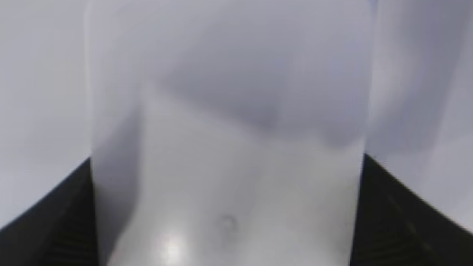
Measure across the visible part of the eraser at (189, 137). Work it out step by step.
Physical size ≈ 6.0 cm
Opposite edges: (93, 137), (364, 137)
Apparent size = 364 − 93 = 271 px
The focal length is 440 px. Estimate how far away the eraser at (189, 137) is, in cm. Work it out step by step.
Distance from the camera = focal length × physical size / apparent size = 440 × 6.0 / 271 = 9.7 cm
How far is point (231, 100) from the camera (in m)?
0.097
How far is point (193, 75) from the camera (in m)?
0.095
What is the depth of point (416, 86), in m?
0.184
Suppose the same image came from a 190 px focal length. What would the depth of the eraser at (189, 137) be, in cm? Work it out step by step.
Distance from the camera = focal length × physical size / apparent size = 190 × 6.0 / 271 = 4.2 cm
